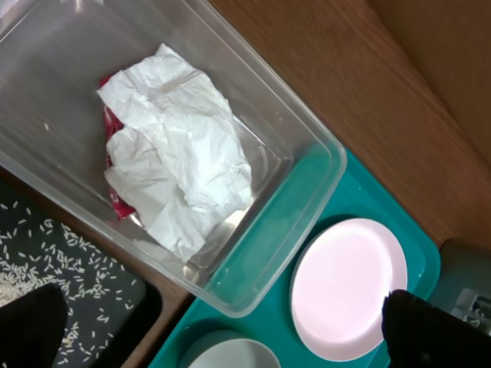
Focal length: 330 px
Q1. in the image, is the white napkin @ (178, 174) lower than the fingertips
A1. no

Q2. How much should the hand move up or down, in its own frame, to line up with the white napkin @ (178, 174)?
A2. down 53 mm

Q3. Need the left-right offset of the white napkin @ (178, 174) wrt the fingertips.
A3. left 44 mm

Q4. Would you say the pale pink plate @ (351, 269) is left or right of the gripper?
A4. right

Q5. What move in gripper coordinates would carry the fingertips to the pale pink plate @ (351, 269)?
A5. right 167 mm, down 225 mm, forward 279 mm

